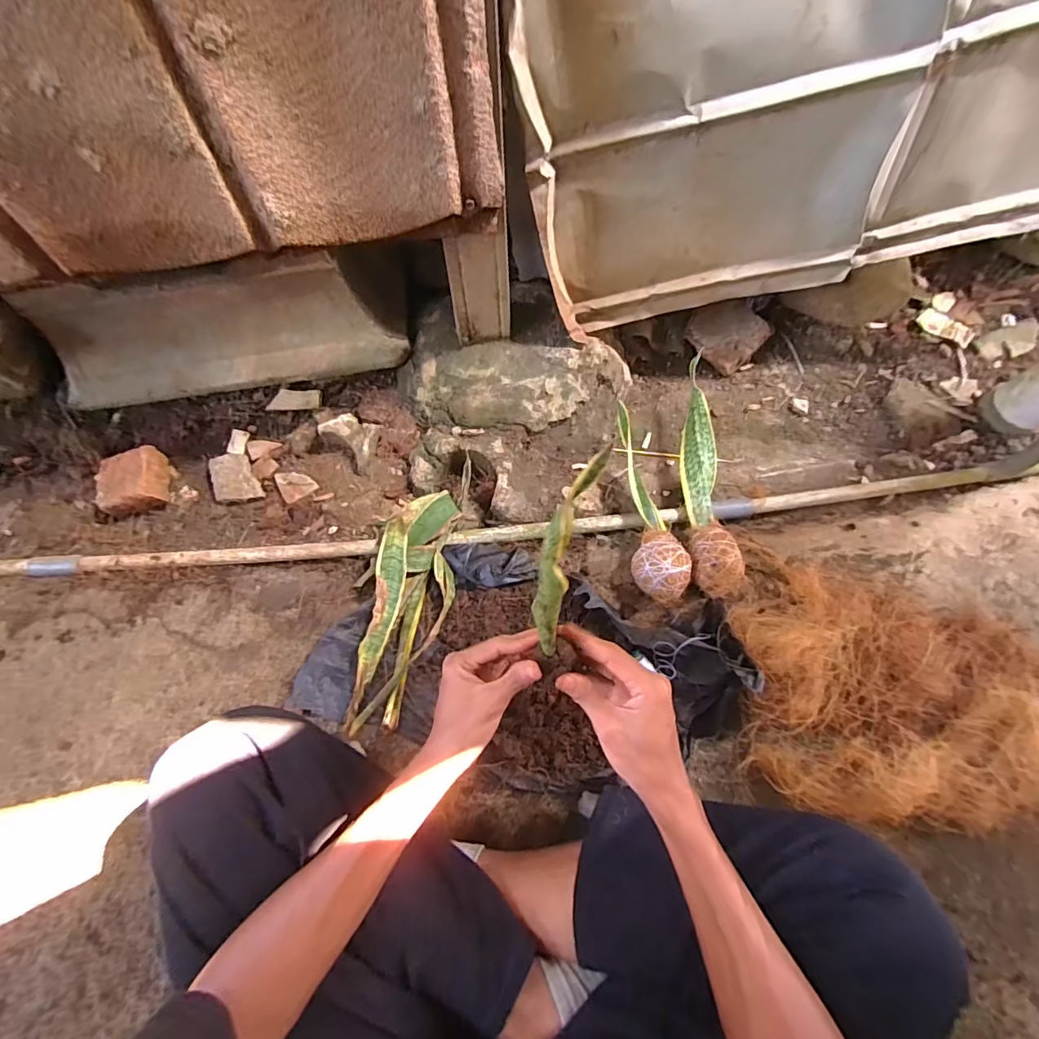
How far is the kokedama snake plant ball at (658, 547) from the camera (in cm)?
70.0
